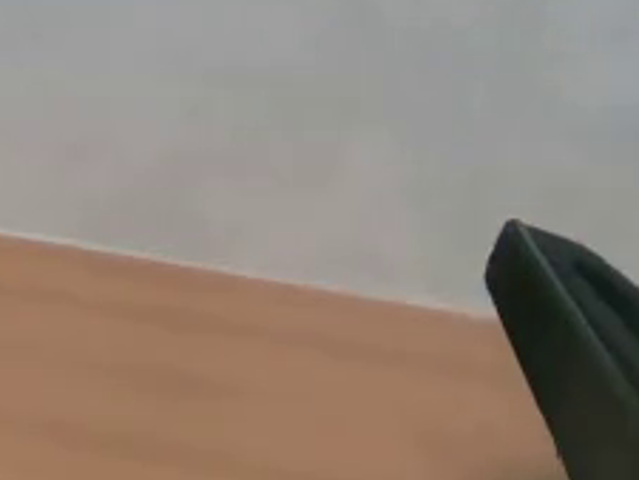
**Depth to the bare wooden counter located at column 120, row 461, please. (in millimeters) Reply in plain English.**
Looks like 677 mm.

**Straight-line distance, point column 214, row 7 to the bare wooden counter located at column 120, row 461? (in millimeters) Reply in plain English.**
I'd say 445 mm.

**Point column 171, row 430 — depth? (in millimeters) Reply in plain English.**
It's roughly 727 mm from the lens.

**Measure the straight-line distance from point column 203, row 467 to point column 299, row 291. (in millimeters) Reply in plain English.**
343 mm

